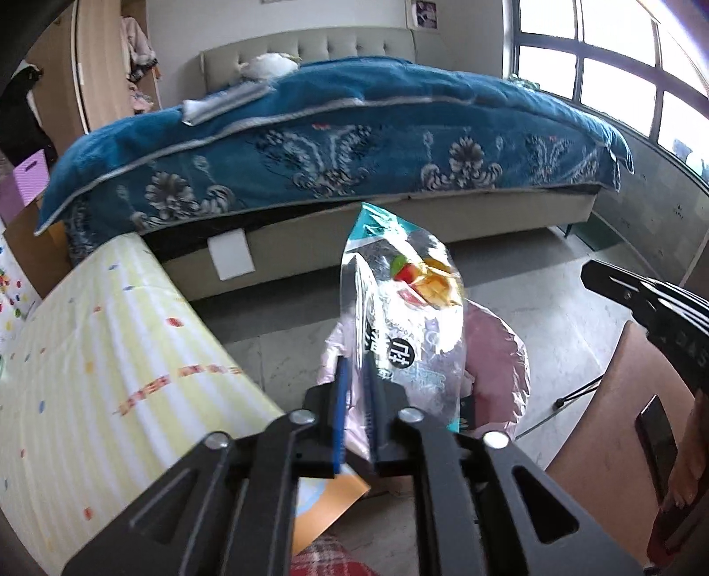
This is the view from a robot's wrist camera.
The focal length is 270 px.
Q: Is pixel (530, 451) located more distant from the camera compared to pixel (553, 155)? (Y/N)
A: N
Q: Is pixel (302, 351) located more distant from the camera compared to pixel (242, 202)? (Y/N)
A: Y
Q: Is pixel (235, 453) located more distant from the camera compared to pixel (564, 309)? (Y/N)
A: N
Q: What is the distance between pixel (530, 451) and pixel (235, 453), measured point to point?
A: 64 cm
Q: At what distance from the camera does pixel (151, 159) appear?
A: 32 cm
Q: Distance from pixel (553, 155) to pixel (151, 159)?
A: 92 cm
